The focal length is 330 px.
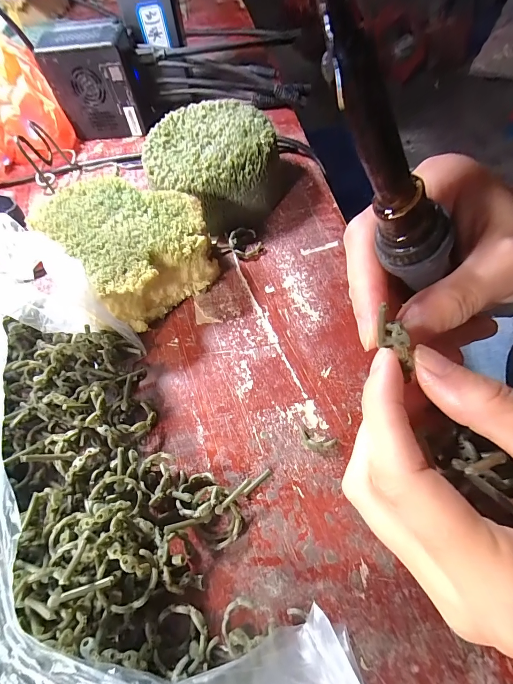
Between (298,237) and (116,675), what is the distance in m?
0.260

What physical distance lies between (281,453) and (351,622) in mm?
78

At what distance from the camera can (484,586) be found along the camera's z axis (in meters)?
0.075

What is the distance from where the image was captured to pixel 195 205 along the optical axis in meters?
0.222

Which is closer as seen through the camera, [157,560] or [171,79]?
[157,560]

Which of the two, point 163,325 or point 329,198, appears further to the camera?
point 329,198

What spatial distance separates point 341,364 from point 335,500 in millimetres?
78

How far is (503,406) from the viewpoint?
0.095 m

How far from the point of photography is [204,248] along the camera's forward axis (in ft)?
0.706

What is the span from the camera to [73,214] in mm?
219

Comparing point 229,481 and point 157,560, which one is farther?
point 229,481

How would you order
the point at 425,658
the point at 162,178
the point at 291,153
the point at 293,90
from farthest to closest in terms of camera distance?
the point at 293,90, the point at 291,153, the point at 162,178, the point at 425,658

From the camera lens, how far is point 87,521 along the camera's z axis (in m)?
0.132

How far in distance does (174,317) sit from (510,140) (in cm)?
204.9

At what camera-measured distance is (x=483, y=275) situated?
4.83 inches

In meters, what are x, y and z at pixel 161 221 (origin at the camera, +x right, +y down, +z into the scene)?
(-0.062, -0.077, 0.219)

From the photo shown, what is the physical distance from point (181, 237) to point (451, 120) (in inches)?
79.83

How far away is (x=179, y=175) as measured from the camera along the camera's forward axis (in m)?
0.245

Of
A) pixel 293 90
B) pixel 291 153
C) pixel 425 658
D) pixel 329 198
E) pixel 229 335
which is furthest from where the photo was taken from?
pixel 293 90

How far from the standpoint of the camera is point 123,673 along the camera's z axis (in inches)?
3.82

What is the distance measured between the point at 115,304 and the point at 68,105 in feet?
0.853

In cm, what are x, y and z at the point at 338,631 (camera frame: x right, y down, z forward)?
(3.5, 12.3, 13.1)

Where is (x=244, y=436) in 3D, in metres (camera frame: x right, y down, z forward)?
(-0.007, 0.054, 0.181)
